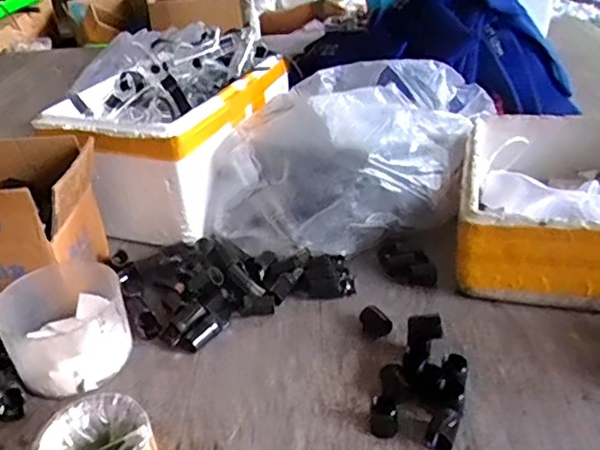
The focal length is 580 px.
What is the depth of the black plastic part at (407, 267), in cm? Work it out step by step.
Opposite edges: (377, 255), (437, 275)
Real span ≈ 7.2 cm
Span in the image = √((437 − 377)² + (275 − 255)²) = 63 px
Depth = focal length × real span / span in the image = 580 × 7.2 / 63 = 66.3 cm
